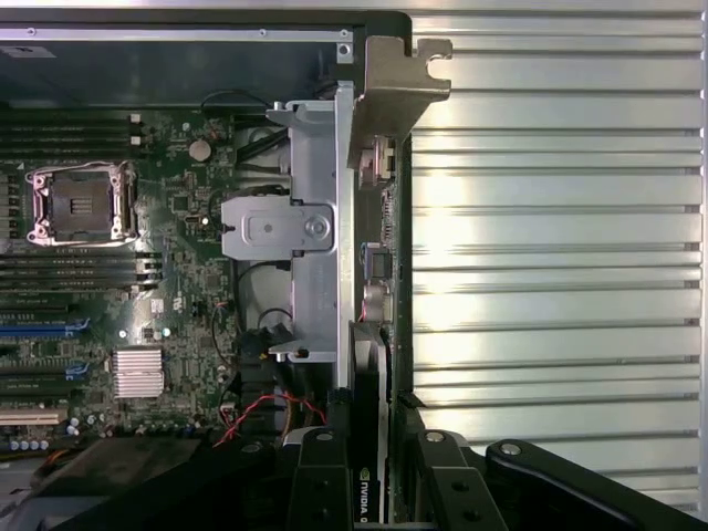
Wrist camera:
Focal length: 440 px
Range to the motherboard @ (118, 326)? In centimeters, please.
41.1 cm
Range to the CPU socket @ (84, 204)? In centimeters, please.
40.6 cm
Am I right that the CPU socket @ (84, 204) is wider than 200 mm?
No
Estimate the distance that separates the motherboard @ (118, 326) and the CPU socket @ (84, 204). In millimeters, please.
120 mm
